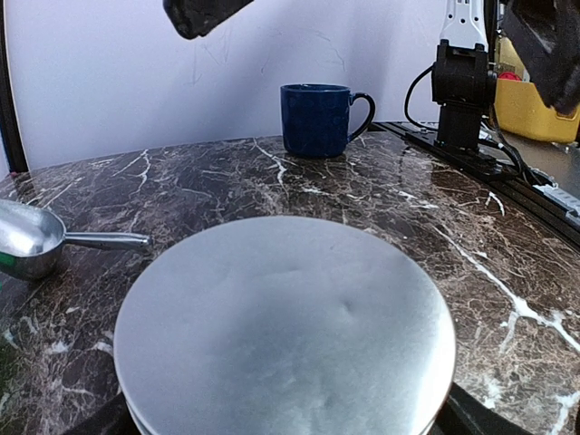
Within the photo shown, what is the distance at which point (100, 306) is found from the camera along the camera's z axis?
0.158m

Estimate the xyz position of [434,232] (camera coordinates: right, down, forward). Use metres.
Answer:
(0.118, 0.011, 0.224)

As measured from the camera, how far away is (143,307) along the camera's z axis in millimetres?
73

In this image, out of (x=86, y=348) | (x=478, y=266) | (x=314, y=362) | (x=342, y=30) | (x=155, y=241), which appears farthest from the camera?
(x=342, y=30)

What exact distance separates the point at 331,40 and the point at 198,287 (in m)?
0.559

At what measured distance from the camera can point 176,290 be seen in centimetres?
7.8

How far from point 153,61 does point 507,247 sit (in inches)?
22.39

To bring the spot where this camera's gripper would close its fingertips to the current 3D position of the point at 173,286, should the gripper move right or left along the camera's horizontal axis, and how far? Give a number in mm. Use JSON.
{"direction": "left", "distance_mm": 32}

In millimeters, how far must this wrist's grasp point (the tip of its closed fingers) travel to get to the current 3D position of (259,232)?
51

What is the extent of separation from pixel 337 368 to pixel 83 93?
0.615 metres

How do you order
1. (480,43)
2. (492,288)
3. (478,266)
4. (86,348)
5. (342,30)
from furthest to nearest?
1. (342,30)
2. (480,43)
3. (478,266)
4. (492,288)
5. (86,348)

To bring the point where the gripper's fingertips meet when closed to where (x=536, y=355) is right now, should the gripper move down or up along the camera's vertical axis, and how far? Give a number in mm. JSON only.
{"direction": "down", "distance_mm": 18}

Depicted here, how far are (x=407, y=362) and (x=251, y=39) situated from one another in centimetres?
55.0

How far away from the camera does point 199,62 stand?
48.6 cm

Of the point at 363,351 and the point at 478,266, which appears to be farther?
the point at 478,266

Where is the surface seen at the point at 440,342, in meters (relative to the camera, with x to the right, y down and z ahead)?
(0.038, 0.030, 0.064)

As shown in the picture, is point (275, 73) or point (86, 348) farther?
point (275, 73)

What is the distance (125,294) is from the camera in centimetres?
16.9

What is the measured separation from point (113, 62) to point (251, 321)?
57.0 cm

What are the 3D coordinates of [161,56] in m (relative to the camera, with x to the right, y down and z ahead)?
(-0.212, -0.282, 0.467)

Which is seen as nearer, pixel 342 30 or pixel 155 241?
pixel 155 241

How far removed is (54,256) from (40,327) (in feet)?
0.170

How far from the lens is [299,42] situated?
1.634ft

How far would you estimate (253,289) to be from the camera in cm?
7.9

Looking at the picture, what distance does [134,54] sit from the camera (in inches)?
17.92

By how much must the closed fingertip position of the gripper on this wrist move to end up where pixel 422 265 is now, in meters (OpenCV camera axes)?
(0.089, -0.023, 0.096)

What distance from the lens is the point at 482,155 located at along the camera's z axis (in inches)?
13.57
